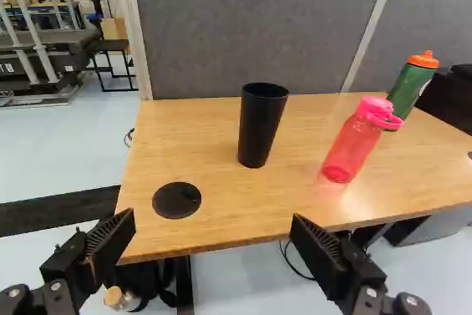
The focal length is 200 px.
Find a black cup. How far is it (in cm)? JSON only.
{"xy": [263, 99], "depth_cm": 34.5}
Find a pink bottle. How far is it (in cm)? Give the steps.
Location: (356, 141)
Endpoints: (343, 125), (370, 150)
Apparent span = √((370 - 343)² + (150 - 125)²) = 37 px
Real span ≈ 6.7 cm
Depth = focal length · real span / apparent span = 200 · 6.7 / 37 = 36.2 cm
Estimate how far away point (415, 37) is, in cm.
79.2
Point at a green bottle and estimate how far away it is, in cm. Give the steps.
Location: (417, 73)
Endpoints: (399, 75), (423, 89)
Apparent span = √((423 - 399)² + (89 - 75)²) = 28 px
Real span ≈ 7.6 cm
Depth = focal length · real span / apparent span = 200 · 7.6 / 28 = 54.3 cm
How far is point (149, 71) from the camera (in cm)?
71.0
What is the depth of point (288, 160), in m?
0.49
